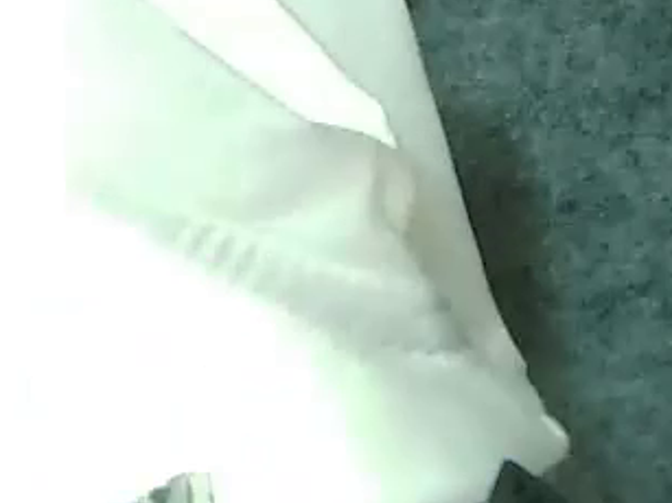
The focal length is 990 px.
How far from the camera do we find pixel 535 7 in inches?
7.60

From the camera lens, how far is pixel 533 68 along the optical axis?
0.630 ft

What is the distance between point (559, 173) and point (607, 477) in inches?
2.24

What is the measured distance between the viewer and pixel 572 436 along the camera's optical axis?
18.5 centimetres

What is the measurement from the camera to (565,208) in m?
0.188

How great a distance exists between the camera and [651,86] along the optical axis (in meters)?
0.187

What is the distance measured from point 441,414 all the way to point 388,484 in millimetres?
12

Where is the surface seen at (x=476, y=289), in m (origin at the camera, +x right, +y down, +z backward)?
(0.022, 0.006, -0.160)

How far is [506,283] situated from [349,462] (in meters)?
0.069

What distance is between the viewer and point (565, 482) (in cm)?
18.4

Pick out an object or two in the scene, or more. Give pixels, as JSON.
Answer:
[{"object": "white shirt", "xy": [55, 221]}]

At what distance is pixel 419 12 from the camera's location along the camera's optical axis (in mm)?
198

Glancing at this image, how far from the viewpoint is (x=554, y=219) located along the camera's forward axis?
0.618ft

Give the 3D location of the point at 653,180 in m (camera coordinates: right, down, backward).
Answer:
(0.057, -0.013, -0.185)
